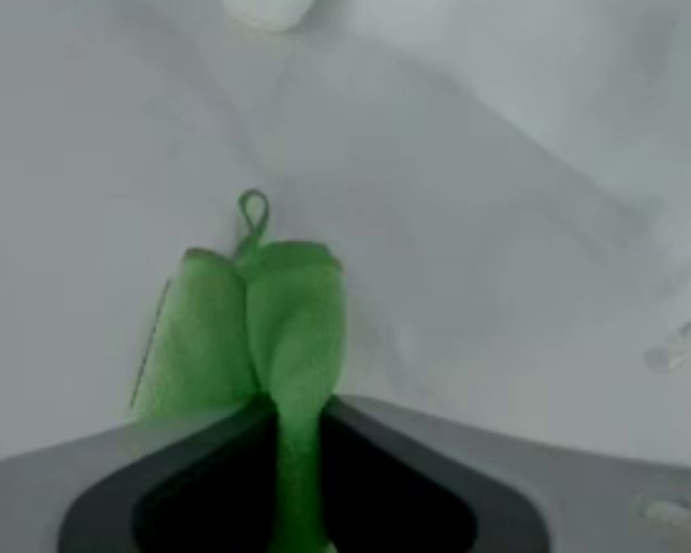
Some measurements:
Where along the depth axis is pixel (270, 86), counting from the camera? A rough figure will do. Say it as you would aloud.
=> Ten inches.
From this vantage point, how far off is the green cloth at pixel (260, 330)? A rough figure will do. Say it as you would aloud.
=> Four inches.
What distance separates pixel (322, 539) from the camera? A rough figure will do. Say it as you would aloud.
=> Four inches.
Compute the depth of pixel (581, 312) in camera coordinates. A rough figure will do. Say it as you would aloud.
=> Eleven inches.
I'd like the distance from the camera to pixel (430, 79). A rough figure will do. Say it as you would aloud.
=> Nineteen inches.
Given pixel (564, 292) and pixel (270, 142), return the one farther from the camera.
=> Pixel (564, 292).
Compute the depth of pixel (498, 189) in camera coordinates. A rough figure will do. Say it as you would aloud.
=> Thirteen inches.
